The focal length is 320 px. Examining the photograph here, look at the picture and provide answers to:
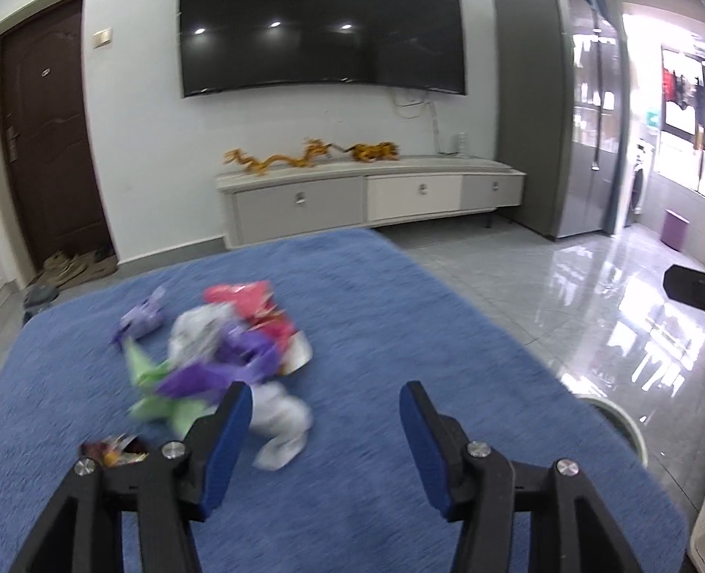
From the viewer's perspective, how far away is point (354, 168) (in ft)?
4.496

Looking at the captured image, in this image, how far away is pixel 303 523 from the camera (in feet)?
0.481

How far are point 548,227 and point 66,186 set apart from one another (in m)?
3.180

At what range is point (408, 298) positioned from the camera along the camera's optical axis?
34.5cm

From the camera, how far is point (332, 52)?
123.6 centimetres

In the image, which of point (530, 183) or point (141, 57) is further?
point (530, 183)

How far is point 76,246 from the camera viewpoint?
1594 millimetres

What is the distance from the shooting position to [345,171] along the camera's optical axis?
1.341 meters

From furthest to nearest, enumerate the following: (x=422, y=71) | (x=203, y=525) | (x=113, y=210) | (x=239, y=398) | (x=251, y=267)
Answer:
(x=422, y=71) → (x=113, y=210) → (x=251, y=267) → (x=203, y=525) → (x=239, y=398)

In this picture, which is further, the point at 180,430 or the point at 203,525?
the point at 180,430

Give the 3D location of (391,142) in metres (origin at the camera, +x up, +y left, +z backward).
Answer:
(0.750, -0.210, -1.548)

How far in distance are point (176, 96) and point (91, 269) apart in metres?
1.134

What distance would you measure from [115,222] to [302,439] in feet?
5.235

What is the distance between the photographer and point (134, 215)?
127.3 cm

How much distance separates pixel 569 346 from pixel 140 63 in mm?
2099

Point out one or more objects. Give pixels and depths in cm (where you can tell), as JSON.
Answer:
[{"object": "dark door", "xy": [54, 150]}, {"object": "TV cabinet", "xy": [367, 197], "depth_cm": 145.3}, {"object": "small dark wrapper", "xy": [114, 450], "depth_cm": 14.6}, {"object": "blue cloth-covered table", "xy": [383, 327], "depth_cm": 30.1}]

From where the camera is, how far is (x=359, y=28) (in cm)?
121.5

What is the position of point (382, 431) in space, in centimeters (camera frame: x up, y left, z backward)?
(-9.9, -2.2, -20.4)
